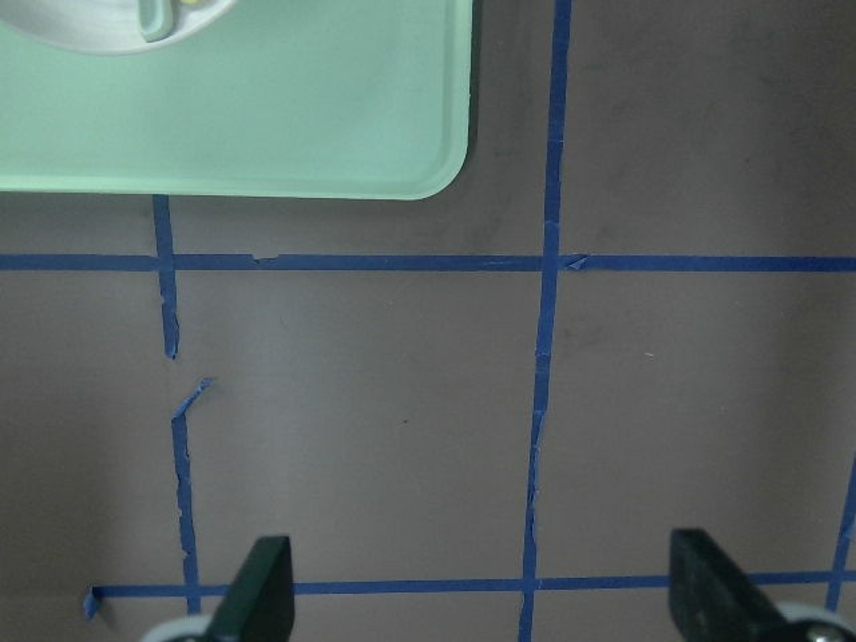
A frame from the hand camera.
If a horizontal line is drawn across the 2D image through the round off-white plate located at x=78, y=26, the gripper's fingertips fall below it.
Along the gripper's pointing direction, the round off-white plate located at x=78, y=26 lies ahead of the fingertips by 8.4 in.
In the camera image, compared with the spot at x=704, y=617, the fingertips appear higher.
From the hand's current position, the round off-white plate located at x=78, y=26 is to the left.
